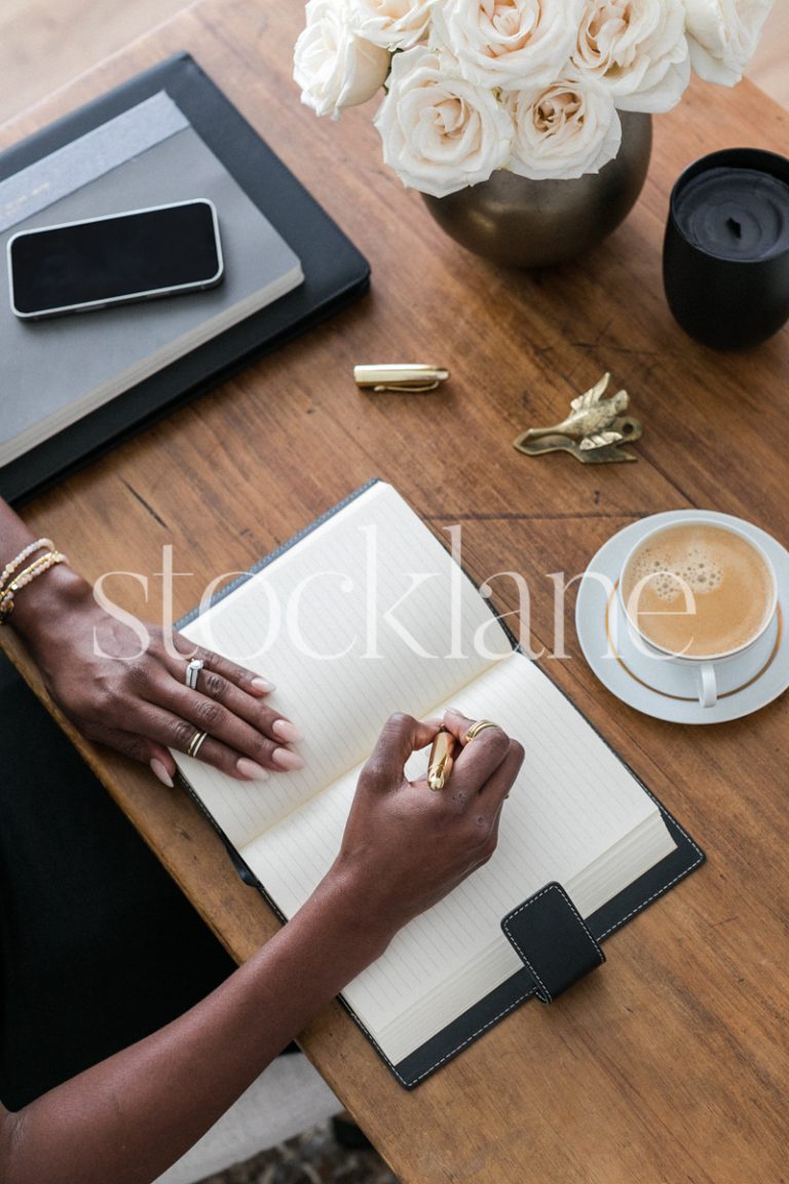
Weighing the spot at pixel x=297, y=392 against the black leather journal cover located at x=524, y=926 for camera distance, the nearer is the black leather journal cover located at x=524, y=926.
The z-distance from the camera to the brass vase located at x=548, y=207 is 107.8 centimetres.
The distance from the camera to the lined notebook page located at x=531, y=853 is 102.0 centimetres.
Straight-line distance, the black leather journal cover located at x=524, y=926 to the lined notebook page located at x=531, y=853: 4.9 centimetres.
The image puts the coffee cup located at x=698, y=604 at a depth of 103.2 centimetres.
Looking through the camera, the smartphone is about 116.2 centimetres away.
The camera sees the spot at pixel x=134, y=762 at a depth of 107.2 centimetres.
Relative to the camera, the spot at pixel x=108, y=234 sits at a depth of 117.0 centimetres.
